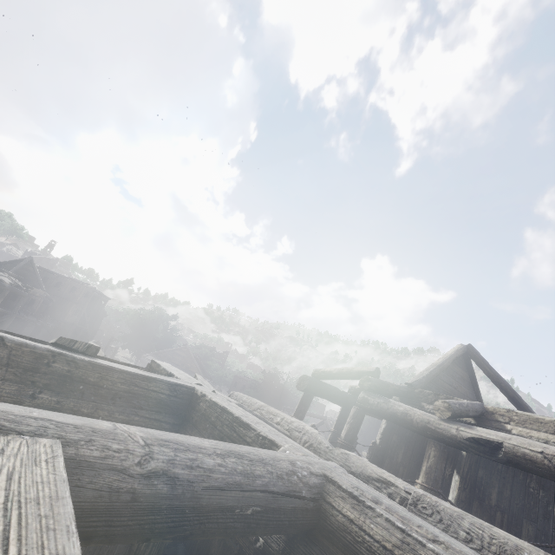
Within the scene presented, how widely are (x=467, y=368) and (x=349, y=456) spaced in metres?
12.6

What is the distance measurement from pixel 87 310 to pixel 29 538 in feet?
179

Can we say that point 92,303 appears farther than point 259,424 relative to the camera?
Yes

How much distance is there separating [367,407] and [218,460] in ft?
24.8

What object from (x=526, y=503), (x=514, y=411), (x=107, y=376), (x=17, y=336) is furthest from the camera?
(x=514, y=411)

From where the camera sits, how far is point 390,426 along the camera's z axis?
931cm

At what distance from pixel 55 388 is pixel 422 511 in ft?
14.2

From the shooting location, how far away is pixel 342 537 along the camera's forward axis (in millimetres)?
1754

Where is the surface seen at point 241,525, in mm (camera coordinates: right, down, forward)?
(-197, 1357, 1521)

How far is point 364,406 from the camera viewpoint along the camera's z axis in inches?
316

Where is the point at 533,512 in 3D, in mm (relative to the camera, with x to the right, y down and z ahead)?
(5775, 5287, 6254)

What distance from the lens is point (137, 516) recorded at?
119 centimetres

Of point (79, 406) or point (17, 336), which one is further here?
point (17, 336)

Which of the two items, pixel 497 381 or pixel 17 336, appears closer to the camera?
pixel 17 336

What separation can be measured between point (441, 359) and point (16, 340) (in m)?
13.5

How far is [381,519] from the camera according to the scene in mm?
1697

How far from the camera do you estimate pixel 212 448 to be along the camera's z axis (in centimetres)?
157

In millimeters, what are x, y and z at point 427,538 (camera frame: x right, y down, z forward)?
(847, 1466, 1562)

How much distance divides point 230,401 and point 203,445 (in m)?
2.82

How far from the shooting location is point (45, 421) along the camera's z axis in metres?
1.11

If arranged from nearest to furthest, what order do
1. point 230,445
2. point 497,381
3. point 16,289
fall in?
1. point 230,445
2. point 497,381
3. point 16,289

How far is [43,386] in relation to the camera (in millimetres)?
2926

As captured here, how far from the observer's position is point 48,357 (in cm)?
296
